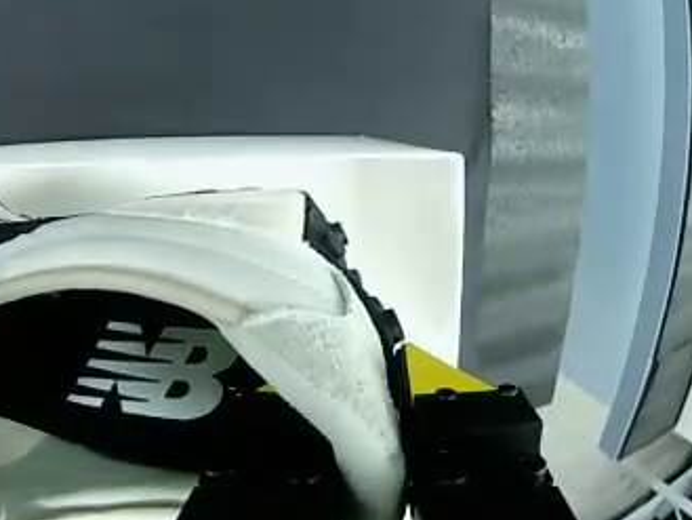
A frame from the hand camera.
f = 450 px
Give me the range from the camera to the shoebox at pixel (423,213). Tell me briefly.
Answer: Measured from the camera, the shoebox at pixel (423,213) is 19.6 cm away.
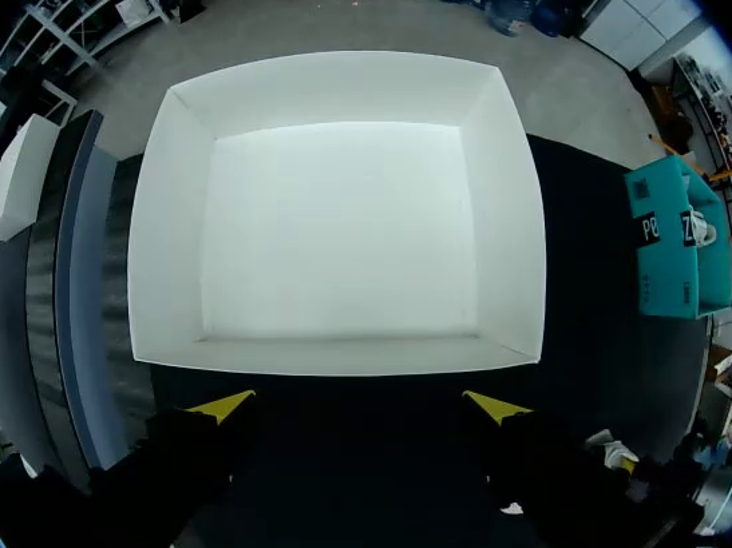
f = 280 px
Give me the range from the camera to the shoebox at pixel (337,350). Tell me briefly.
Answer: Measured from the camera, the shoebox at pixel (337,350) is 28.4 cm away.
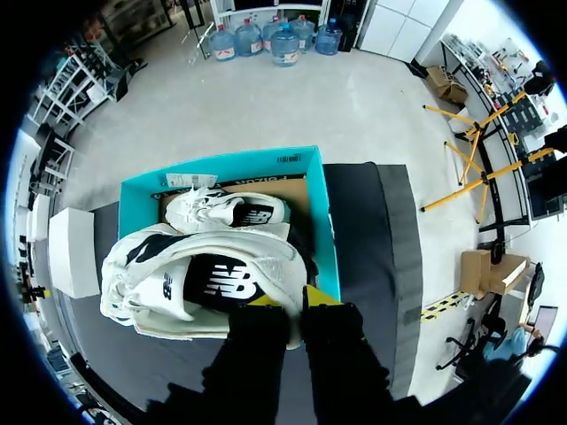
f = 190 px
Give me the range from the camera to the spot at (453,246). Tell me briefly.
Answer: Measured from the camera, the spot at (453,246) is 127.4 cm away.
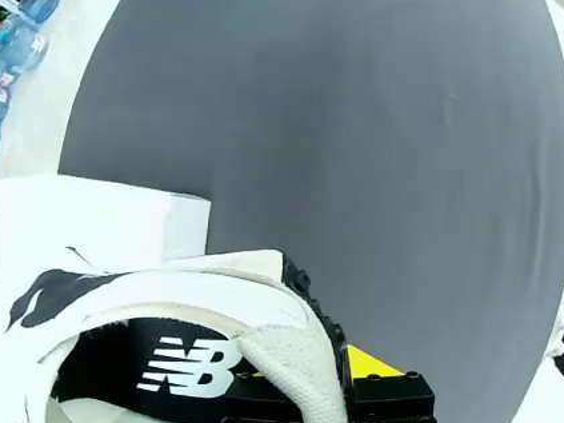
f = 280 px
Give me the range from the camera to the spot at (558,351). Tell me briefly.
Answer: Measured from the camera, the spot at (558,351) is 101.6 cm away.
